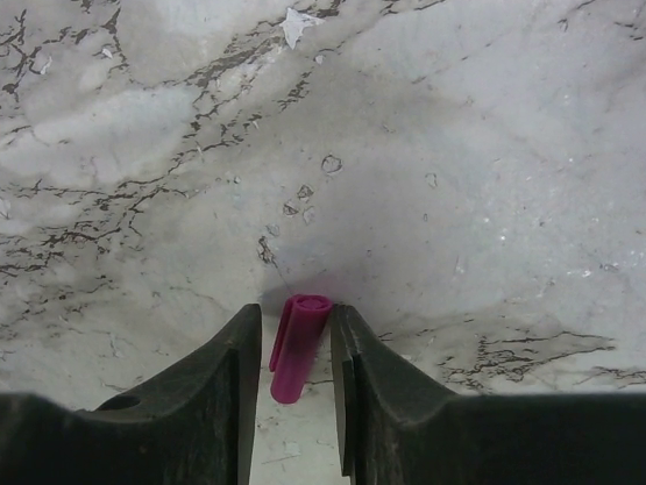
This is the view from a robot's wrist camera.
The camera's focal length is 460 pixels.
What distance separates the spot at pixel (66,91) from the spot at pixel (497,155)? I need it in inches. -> 5.0
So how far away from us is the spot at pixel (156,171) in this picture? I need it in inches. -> 5.6
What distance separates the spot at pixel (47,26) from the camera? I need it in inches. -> 5.2
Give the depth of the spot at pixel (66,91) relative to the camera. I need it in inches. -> 5.4
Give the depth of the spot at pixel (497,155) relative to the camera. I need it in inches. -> 4.9
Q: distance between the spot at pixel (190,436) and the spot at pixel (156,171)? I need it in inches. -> 4.0
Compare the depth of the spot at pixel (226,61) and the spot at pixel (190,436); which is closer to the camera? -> spot at pixel (190,436)
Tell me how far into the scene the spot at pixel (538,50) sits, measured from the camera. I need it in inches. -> 4.5
